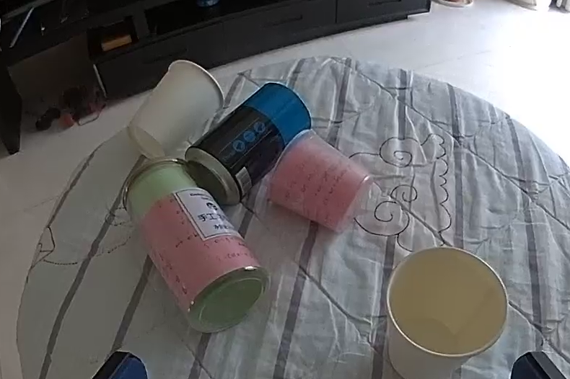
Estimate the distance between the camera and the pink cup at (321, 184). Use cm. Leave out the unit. 34.8
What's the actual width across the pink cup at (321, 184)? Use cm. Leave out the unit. 7.4
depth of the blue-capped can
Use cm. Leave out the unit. 36.6
